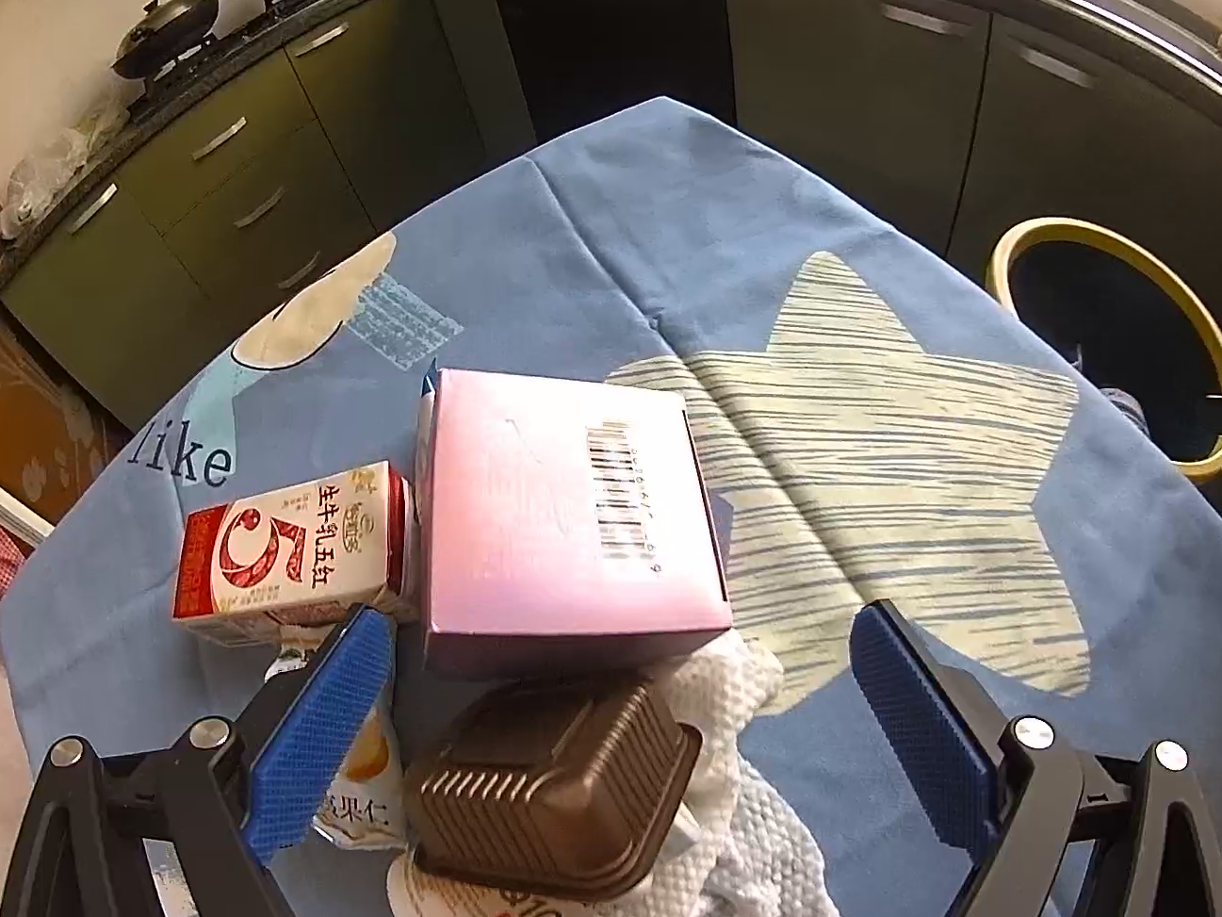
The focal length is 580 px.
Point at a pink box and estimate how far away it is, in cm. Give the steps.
Position in the image: (572, 512)
Opposite edges: (419, 522), (713, 522)
Size in pixels = 713 - 419 = 294 px
Real size: about 7.9 cm
Distance from the camera = focal length * real size / size in pixels = 580 * 7.9 / 294 = 15.6 cm
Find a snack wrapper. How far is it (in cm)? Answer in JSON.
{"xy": [365, 785], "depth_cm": 15.5}
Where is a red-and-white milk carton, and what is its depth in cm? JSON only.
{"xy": [289, 559], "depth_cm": 19.1}
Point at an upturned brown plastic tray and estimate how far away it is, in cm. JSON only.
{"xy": [553, 794], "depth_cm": 10.5}
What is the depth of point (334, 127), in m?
1.137
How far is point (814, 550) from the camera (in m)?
0.195
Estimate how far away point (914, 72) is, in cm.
55.8
